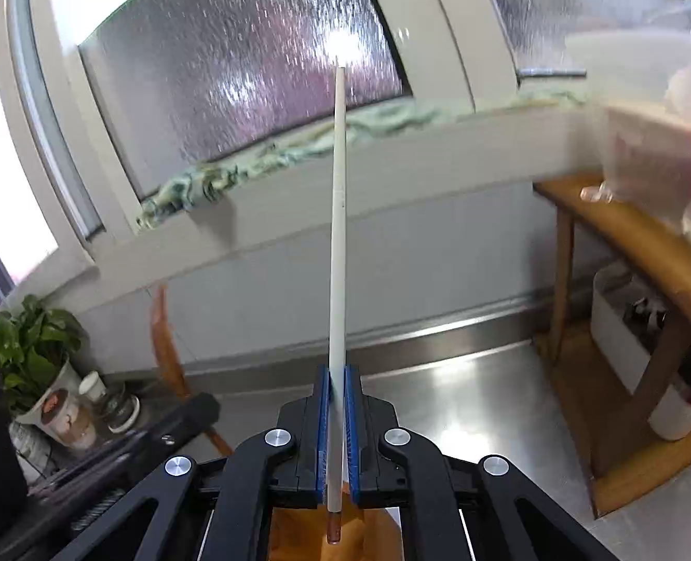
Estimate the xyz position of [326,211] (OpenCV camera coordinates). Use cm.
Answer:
(-1.7, -6.3, 28.7)

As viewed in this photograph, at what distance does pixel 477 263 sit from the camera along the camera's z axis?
0.307m

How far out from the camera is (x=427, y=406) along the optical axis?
0.308 m

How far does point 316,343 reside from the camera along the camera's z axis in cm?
37.2

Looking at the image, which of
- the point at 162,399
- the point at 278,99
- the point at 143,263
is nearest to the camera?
the point at 278,99

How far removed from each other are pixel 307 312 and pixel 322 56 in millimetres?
269

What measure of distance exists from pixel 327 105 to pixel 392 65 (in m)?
0.074

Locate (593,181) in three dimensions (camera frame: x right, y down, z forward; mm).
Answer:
(220, -91, 210)

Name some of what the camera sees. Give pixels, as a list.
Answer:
- long white chopstick [338, 227]
- potted plant [31, 352]
- wooden shelf rack [646, 269]

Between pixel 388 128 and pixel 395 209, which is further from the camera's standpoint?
pixel 395 209

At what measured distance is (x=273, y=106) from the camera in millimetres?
275

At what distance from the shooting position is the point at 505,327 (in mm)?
325

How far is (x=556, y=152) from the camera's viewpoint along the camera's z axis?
0.236 meters

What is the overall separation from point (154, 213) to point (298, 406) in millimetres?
312

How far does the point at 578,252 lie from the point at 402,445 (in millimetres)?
339

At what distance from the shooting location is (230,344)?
15.22 inches

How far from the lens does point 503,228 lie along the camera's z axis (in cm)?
28.4

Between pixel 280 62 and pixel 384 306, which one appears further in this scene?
pixel 384 306
